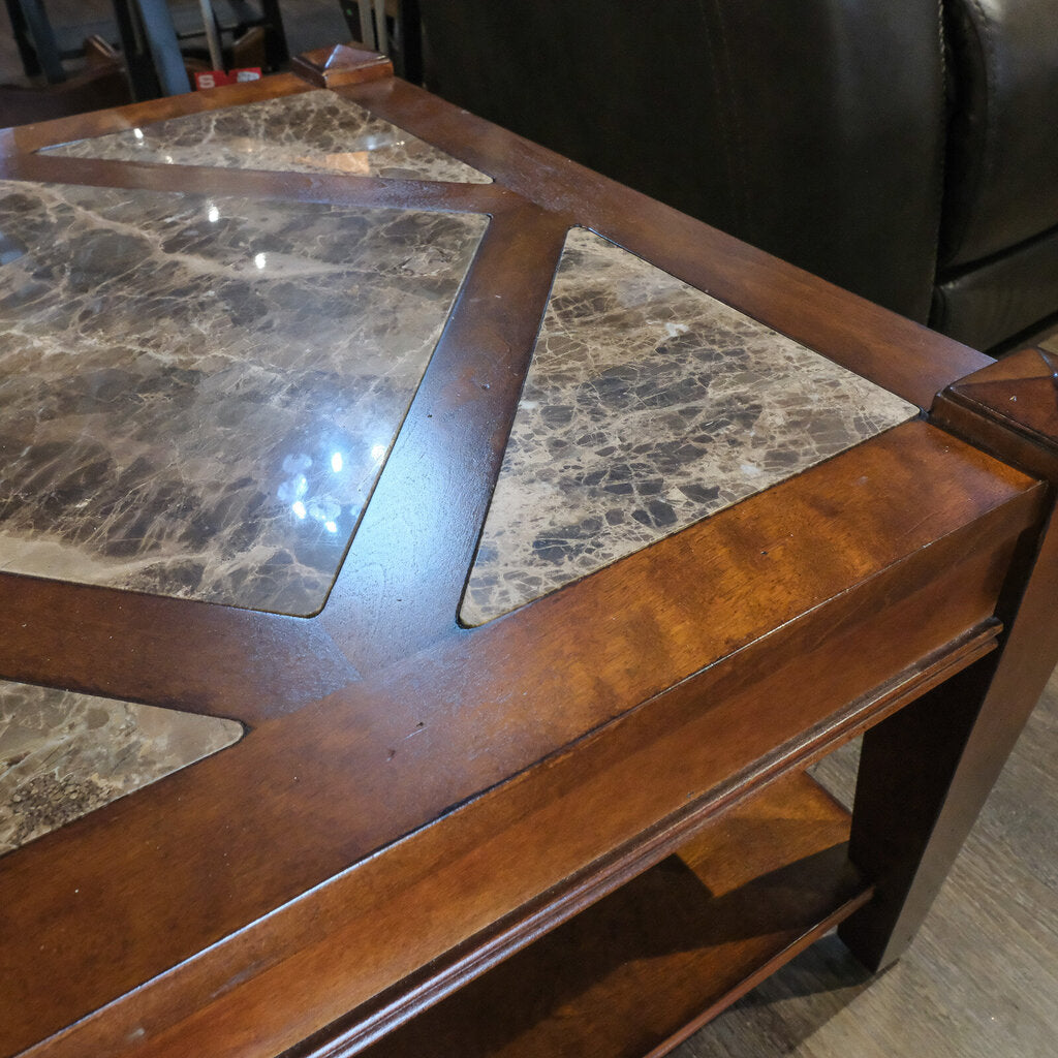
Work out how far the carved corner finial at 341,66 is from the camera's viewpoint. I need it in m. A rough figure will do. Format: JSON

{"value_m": 1.5}

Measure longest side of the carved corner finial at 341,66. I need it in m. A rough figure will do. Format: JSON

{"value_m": 0.1}

